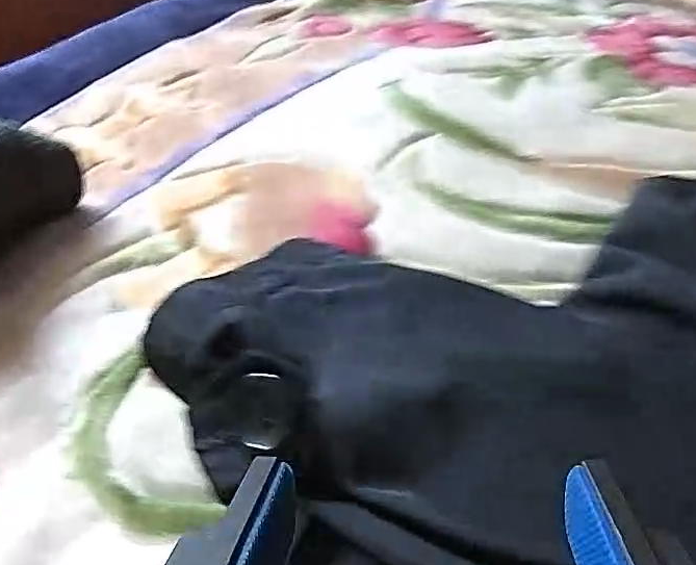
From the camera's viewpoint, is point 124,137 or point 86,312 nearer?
point 86,312

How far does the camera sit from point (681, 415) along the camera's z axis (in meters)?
0.19

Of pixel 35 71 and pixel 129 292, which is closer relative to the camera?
pixel 129 292

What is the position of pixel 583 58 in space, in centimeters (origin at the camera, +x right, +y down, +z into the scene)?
(18.6, -18.4, 47.8)

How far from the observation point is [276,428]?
20.4 cm

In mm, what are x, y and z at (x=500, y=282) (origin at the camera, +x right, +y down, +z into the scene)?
(72, 0, 299)

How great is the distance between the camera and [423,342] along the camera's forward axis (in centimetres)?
22.5

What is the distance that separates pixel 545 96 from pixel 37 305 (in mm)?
354

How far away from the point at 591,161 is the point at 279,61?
0.27 m

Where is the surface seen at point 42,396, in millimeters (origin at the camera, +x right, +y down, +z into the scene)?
(-142, 50, 271)

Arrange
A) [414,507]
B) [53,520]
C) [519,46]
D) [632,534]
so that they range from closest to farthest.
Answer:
1. [632,534]
2. [414,507]
3. [53,520]
4. [519,46]

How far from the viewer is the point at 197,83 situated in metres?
0.49

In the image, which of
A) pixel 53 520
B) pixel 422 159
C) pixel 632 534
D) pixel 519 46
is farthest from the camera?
pixel 519 46

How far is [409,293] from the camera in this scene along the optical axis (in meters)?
0.25

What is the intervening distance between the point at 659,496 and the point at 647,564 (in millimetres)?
113

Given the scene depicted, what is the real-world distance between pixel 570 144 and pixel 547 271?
0.12 m

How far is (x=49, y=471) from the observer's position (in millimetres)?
241

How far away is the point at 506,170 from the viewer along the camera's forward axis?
0.36 m

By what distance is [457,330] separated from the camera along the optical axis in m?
0.23

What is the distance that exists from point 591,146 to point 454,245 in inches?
5.29

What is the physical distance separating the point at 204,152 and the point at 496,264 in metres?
0.21

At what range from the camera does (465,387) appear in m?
0.21

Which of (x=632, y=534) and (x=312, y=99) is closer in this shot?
(x=632, y=534)
